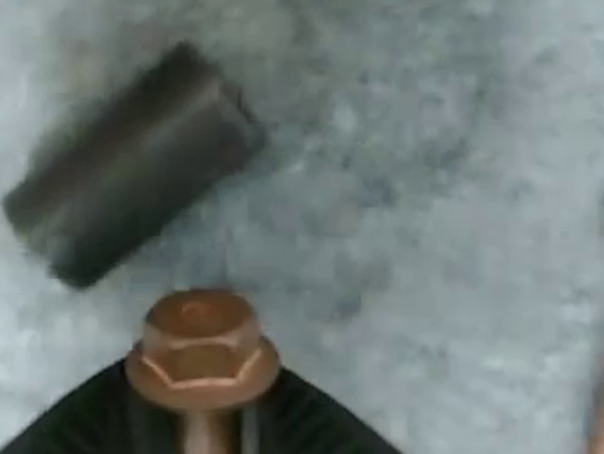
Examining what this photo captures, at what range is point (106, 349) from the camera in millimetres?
125

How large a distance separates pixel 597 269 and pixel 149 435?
0.215 ft

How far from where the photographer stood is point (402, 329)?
121 millimetres

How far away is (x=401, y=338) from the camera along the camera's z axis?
4.77 inches

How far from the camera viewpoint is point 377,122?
106 millimetres

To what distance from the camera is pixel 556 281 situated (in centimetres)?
11.6

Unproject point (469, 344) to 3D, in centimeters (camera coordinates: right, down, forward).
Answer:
(2.4, 1.7, 12.1)

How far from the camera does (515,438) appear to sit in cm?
12.8

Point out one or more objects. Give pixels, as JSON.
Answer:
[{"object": "loose black sleeve", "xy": [134, 165]}]

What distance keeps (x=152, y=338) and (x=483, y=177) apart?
0.048 meters

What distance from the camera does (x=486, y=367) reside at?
12.3 cm

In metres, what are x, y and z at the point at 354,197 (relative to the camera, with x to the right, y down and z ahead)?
(0.007, -0.004, 0.111)

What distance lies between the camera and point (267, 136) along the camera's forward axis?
10.8 centimetres

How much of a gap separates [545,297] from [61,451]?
0.226 ft

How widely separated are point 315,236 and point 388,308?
16mm
